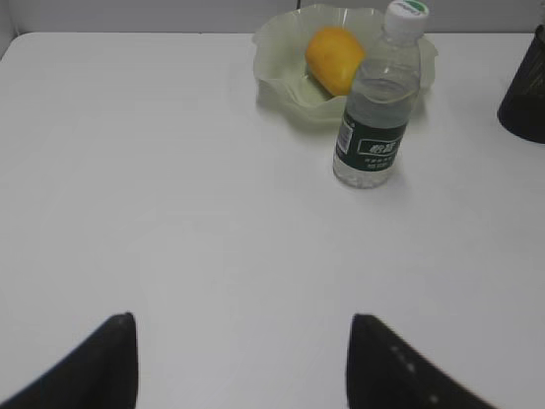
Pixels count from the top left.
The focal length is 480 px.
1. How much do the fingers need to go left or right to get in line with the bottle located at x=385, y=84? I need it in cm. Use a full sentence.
To be in line with the bottle located at x=385, y=84, the fingertips should slide 12.3 centimetres right.
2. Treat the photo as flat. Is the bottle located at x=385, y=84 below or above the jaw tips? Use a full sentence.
In the photo, the bottle located at x=385, y=84 is above the jaw tips.
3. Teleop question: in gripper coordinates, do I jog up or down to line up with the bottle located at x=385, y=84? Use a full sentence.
In the gripper's frame, the vertical direction toward the bottle located at x=385, y=84 is up.
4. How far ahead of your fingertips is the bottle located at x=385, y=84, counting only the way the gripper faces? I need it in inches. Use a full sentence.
In the gripper's forward direction, the gap from the tips to the bottle located at x=385, y=84 measures 12.4 inches.
